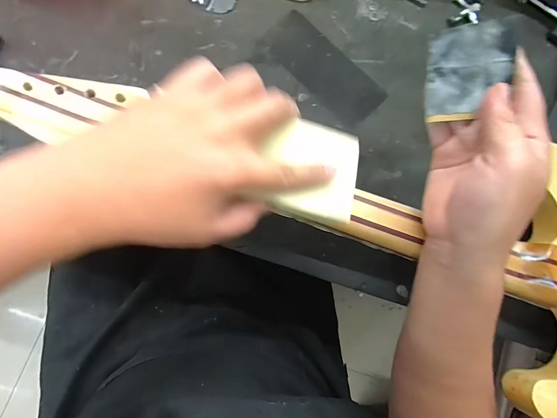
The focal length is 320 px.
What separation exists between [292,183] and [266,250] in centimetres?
14.0

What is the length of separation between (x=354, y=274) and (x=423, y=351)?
0.098m

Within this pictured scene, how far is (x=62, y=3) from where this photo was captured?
0.395m

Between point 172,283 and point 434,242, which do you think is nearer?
point 434,242

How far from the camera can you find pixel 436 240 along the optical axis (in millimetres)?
276

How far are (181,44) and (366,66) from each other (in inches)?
9.39

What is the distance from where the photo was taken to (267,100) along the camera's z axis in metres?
0.218

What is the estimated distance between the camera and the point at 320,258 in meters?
0.363

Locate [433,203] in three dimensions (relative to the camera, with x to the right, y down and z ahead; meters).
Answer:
(0.138, -0.005, 0.282)

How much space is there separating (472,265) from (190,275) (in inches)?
14.69

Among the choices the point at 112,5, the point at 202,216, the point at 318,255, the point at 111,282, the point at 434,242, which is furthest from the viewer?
the point at 111,282

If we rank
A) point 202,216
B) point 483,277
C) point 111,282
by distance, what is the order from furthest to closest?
point 111,282
point 483,277
point 202,216

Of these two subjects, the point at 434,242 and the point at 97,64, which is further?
the point at 97,64

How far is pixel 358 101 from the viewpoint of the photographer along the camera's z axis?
15.69 inches

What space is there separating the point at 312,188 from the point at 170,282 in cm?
31.7

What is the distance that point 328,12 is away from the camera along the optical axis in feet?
1.383

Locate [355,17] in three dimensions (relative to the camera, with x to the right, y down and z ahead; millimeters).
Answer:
(104, -259, 426)

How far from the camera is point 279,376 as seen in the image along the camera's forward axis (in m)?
0.384

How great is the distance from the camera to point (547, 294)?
1.019 ft

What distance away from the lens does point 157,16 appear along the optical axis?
40.0cm

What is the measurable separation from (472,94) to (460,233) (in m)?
0.116

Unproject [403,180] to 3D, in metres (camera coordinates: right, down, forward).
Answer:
(0.153, -0.035, 0.385)
